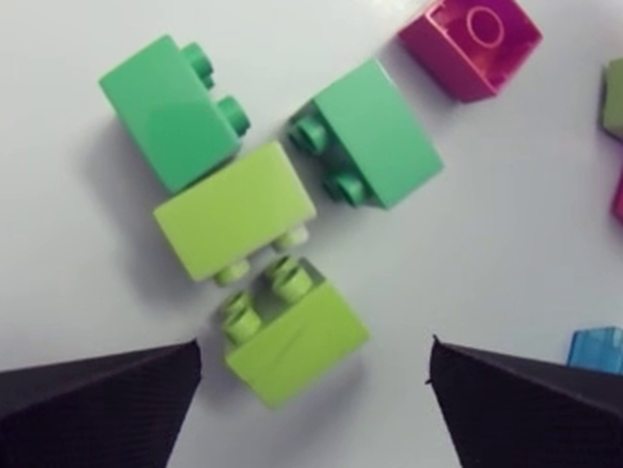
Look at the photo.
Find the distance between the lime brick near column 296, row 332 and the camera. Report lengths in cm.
10.7 centimeters
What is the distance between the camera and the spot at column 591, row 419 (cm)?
4.6 centimeters
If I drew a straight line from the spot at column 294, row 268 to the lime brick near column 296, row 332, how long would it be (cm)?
1.7 centimeters
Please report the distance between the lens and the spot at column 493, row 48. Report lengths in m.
0.114 meters
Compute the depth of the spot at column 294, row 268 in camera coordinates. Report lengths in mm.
110 millimeters
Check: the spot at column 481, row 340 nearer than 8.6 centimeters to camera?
no
